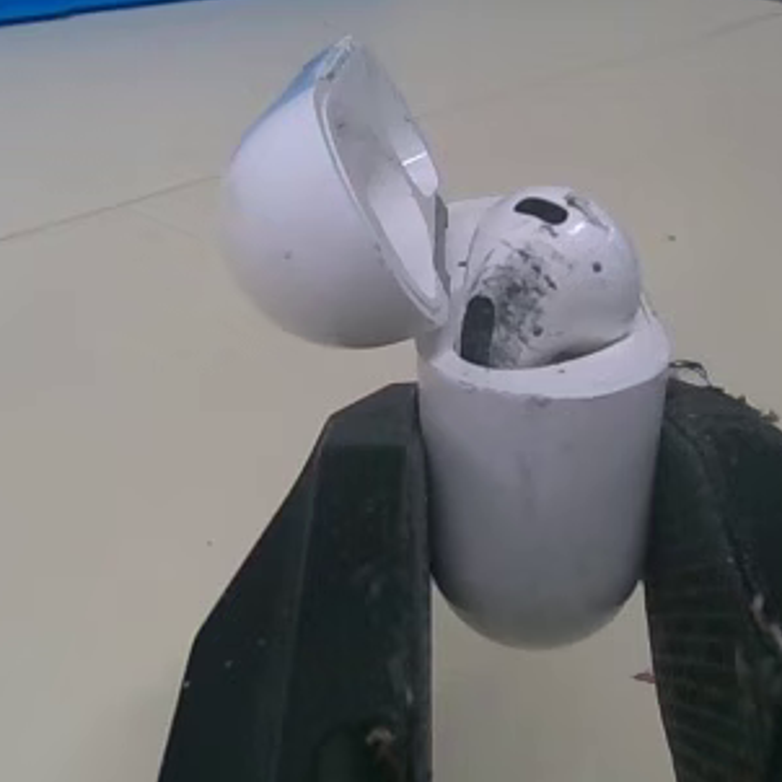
[request] Report x, y, z in centimeters for the lid, relative to the camera, with axes x right, y down, z forward.
[reply] (-0.8, -0.9, 7.2)
[request] What is the position of the earbud expressed in the camera frame? Axes: x right, y down, z forward. Answer in centimeters.
[reply] (0.8, -0.4, 7.6)
